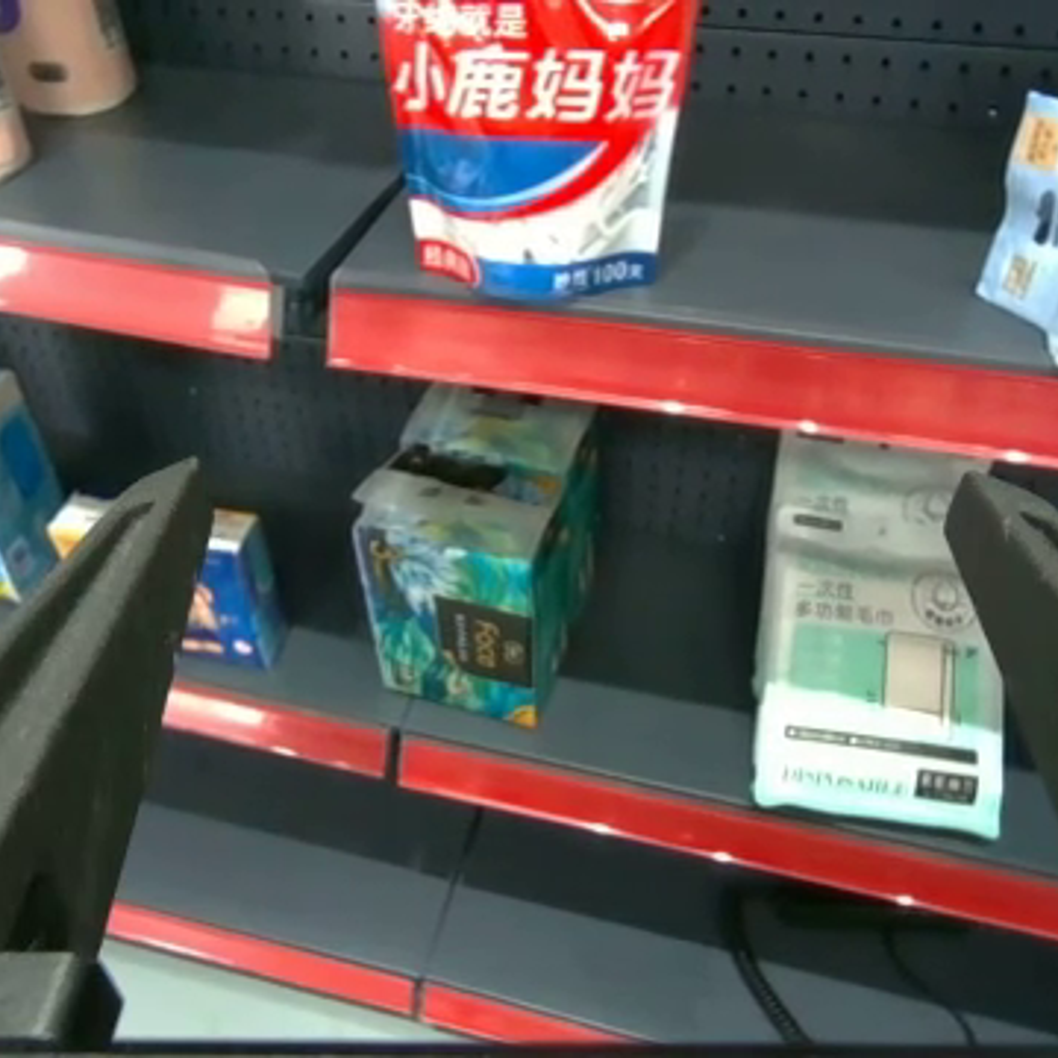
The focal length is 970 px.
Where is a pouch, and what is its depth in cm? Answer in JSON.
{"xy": [539, 148], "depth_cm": 44.7}
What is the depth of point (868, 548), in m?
0.76
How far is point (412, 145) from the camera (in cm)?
47.0
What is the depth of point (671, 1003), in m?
0.95
